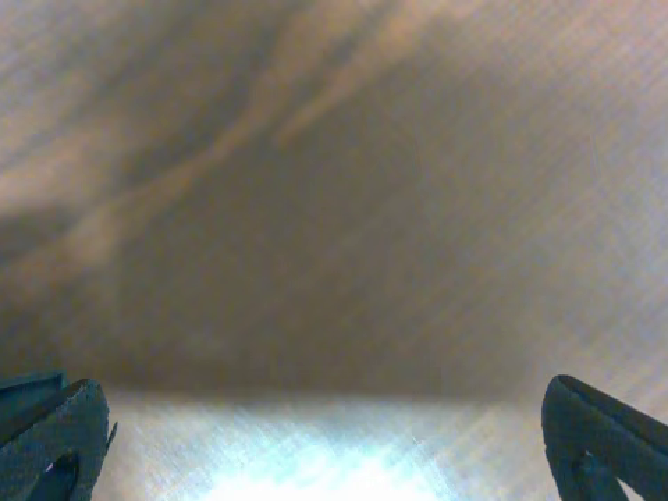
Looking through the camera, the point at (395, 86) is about 15.4 centimeters away.
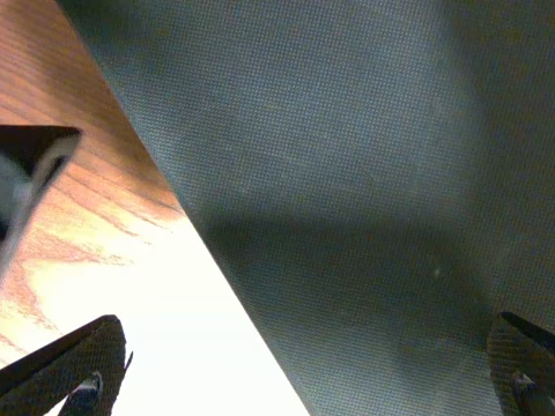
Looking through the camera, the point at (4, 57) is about 20.2 centimeters away.
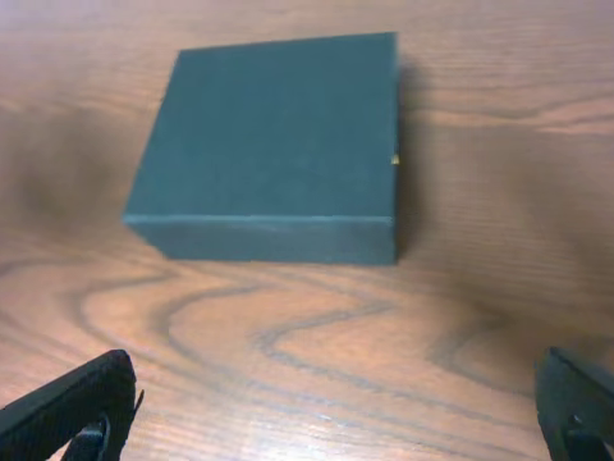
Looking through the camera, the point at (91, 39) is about 56.6 centimeters away.
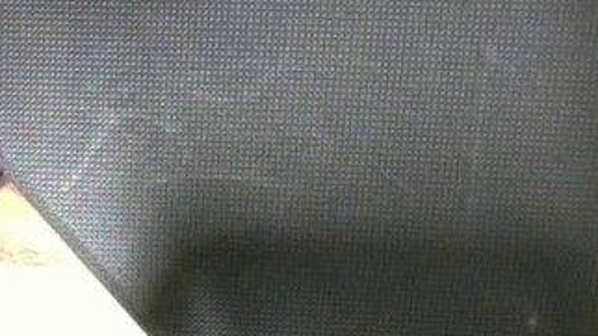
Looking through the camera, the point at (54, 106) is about 9.8 centimeters away.
